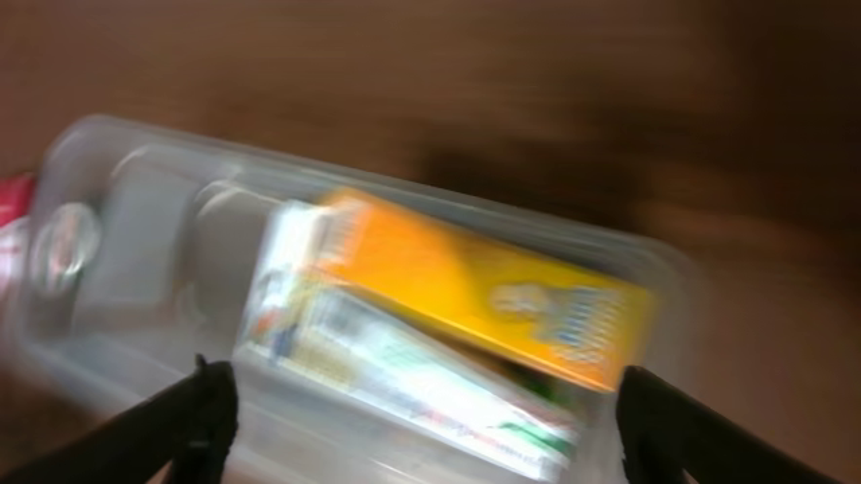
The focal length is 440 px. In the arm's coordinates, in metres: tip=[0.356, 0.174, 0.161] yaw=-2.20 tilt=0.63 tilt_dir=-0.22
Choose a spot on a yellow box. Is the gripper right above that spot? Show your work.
Yellow box: at (548, 313)
Going straight down, the gripper lands at: (487, 356)
Gap right in the image ≈ 0.023 m
Gap up in the image ≈ 0.017 m
Image right, in the arm's axes = (cos(yaw), sin(yaw)) = (cos(-2.20), sin(-2.20)) = (-0.589, -0.808)
Image up, in the arm's axes = (-sin(yaw), cos(yaw)) = (0.808, -0.589)
Move = gap right × image right + gap up × image up = 0.023 × (-0.589, -0.808) + 0.017 × (0.808, -0.589) = (0.000, -0.029) m
New position = tip + move = (0.356, 0.174) + (0.000, -0.029) = (0.356, 0.145) m
Distance to move = √(0.000² + (-0.029)²) = 0.029 m
Lined up (within 0.02 m)? 0.029 ≥ 0.02, so no
